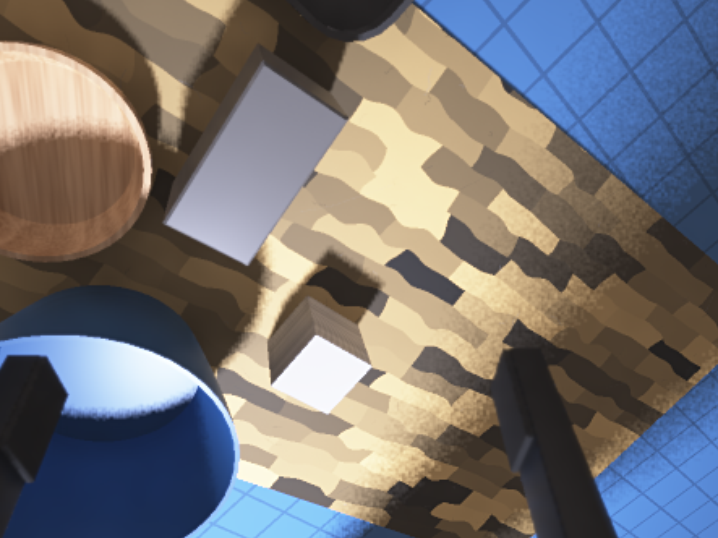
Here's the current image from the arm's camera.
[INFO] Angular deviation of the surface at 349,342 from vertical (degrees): 1
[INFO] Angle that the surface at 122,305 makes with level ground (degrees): 73
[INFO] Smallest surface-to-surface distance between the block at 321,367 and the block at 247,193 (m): 0.055
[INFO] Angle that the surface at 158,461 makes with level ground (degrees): 72
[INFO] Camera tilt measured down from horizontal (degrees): 58
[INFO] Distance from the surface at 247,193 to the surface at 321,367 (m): 0.105
